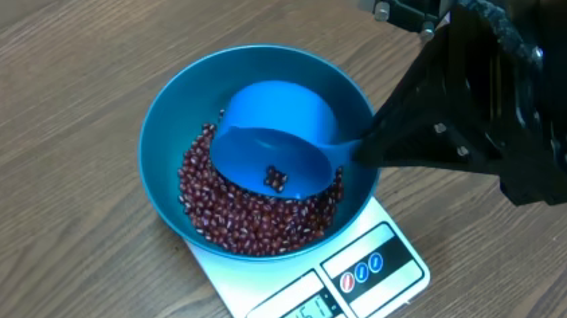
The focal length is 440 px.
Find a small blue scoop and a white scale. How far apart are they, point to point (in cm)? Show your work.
Small blue scoop: pixel (277, 132), depth ~ 26.3 cm
White scale: pixel (308, 299), depth ~ 34.4 cm
Gap in the image plane ~ 11.9 cm
Depth gap = 34.4 - 26.3 = 8.1 cm
Straight-line distance = sqrt(gap in the image plane**2 + depth gap**2) = sqrt(11.9**2 + 8.1**2) = 14.4 cm
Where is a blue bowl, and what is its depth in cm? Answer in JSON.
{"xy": [200, 90], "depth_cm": 34.1}
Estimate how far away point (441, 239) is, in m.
0.38
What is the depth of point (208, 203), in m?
0.34
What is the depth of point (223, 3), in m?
0.48
